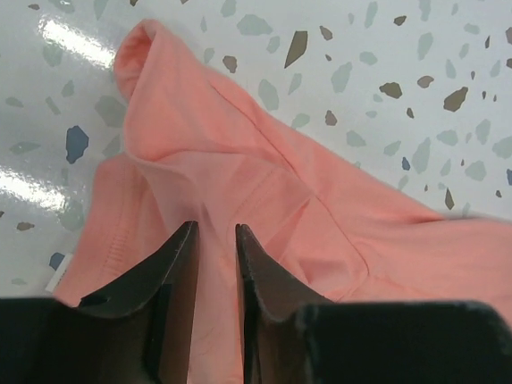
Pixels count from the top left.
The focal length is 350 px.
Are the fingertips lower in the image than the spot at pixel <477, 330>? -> No
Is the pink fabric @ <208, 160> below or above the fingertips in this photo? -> Above
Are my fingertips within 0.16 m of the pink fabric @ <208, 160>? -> Yes
